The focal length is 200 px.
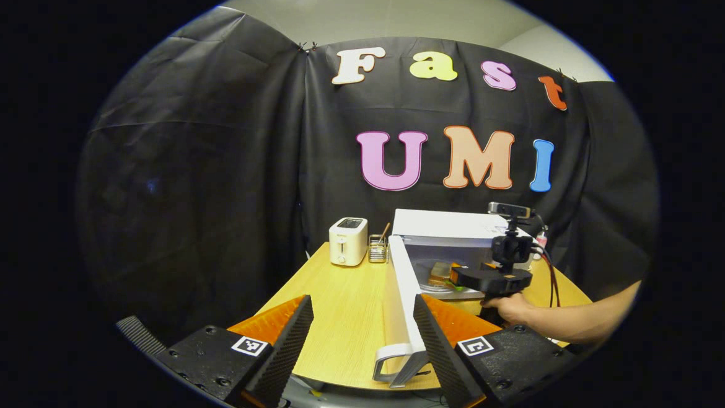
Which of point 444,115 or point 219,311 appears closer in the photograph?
point 219,311

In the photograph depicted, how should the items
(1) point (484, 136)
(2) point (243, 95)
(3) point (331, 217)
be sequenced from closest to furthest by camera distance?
1. (2) point (243, 95)
2. (1) point (484, 136)
3. (3) point (331, 217)

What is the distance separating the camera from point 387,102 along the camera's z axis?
2.519ft

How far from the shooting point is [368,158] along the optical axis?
83.4cm

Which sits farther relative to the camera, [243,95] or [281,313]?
[243,95]

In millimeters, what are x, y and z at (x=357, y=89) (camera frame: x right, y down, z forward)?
(-24, -605, 782)

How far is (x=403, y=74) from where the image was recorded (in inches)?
28.45

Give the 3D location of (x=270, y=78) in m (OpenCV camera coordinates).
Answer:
(-0.391, -0.611, 0.613)

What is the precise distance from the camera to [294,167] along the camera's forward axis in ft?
2.760

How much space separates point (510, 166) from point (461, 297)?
660 mm

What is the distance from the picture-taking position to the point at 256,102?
584 mm

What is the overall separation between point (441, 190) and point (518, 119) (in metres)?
0.582

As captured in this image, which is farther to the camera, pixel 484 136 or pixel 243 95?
pixel 484 136

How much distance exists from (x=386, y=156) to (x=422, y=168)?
16.5 centimetres

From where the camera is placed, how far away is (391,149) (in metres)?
0.806

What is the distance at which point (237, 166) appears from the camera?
1.826 feet

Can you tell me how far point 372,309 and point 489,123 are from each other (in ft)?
3.038

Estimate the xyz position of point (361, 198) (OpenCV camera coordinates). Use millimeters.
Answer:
(-4, -30, 872)

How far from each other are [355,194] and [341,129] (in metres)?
0.342

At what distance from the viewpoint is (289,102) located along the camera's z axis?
2.472 ft

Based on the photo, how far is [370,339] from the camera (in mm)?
350

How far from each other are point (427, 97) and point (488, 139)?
1.099 ft

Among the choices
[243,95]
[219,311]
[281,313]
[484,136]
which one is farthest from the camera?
[484,136]
